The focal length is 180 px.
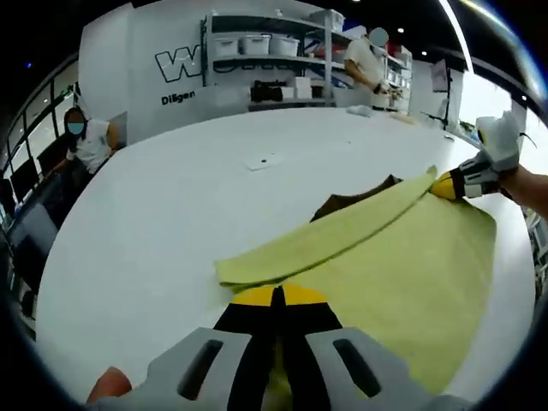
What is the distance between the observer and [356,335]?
2.11 inches

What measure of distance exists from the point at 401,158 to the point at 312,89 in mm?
2336

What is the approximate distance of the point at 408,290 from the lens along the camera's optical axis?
102 mm

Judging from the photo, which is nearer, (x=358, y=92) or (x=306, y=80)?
(x=358, y=92)

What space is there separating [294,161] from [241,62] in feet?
7.581

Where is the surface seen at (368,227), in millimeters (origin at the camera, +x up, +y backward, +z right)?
(-20, -155, 85)

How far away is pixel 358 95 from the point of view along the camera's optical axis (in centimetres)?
111.2

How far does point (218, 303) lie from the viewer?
116 mm

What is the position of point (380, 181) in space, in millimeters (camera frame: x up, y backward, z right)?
(38, -249, 159)

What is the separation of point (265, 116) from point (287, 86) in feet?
6.135

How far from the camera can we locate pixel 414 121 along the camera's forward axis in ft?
2.936

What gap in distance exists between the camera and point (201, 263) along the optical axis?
14.5 centimetres

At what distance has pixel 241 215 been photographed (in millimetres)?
196

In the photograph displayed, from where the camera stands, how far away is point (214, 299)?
11.9 cm

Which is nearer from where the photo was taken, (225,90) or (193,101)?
(225,90)

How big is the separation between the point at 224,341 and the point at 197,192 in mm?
217

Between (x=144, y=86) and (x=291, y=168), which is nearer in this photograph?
(x=291, y=168)

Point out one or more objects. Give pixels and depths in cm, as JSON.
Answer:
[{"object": "white table", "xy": [171, 205], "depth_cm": 21.3}, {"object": "yellow garment", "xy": [402, 265], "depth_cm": 12.1}]
